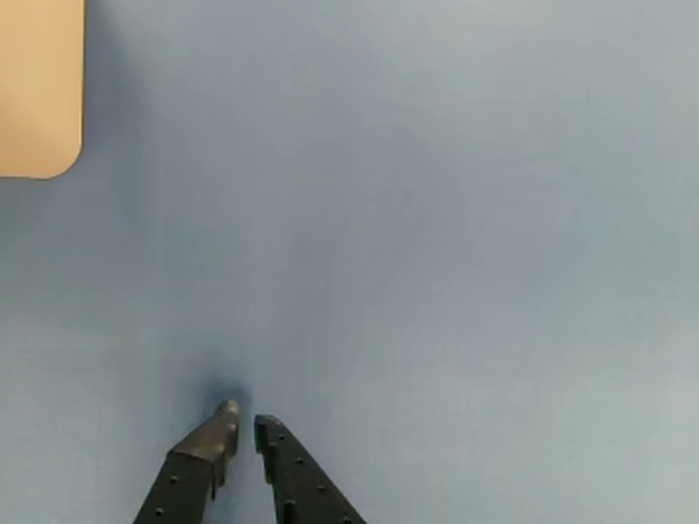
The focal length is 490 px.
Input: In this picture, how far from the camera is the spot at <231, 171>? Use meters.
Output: Somewhere near 0.154 m.
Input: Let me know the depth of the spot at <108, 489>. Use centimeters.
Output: Maybe 13.8 cm.
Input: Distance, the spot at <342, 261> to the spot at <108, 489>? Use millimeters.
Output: I get 106 mm.
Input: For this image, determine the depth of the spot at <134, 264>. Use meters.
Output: I'd say 0.145 m.
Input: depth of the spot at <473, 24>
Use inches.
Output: 6.9 in, roughly.
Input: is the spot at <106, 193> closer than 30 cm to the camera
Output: yes
